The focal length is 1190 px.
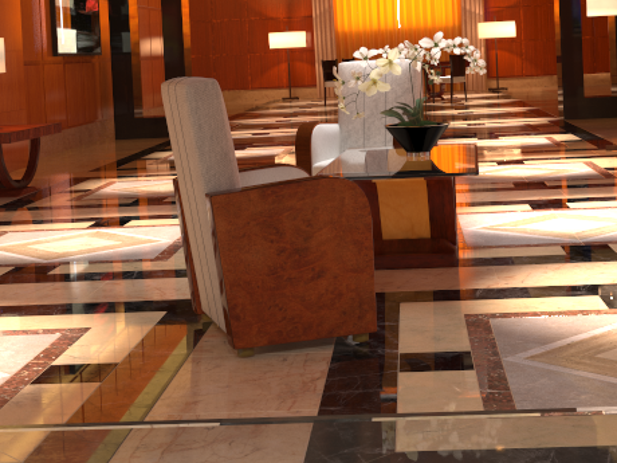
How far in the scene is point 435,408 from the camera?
3480 mm

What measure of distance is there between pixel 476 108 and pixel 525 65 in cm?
782

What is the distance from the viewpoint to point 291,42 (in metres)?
25.8

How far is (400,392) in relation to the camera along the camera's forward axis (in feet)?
12.0

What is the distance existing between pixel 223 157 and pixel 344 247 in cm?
52

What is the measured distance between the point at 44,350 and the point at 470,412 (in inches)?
143

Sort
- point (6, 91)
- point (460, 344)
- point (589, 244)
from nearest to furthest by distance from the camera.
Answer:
point (460, 344), point (589, 244), point (6, 91)

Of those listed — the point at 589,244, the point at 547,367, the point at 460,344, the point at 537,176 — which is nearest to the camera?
the point at 547,367

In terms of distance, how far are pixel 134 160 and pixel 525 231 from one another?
21.9 feet

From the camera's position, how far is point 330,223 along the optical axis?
4.14 m

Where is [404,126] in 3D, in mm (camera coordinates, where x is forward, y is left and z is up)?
(5783, -469, 510)

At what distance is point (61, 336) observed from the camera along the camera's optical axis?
4.64 meters

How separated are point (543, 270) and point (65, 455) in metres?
4.67

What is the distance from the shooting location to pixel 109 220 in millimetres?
7858

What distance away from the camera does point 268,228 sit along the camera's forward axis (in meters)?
4.08

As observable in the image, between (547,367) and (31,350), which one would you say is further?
(31,350)

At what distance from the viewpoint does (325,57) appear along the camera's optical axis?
26739 mm

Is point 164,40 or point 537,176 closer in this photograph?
point 537,176

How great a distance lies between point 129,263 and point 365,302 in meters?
2.26

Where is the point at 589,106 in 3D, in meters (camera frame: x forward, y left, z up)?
(15.25, -3.64, 1.61)

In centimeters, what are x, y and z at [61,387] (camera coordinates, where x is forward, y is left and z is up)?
(393, 79, -49)

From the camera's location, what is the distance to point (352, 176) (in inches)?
202

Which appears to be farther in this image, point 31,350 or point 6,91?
point 6,91
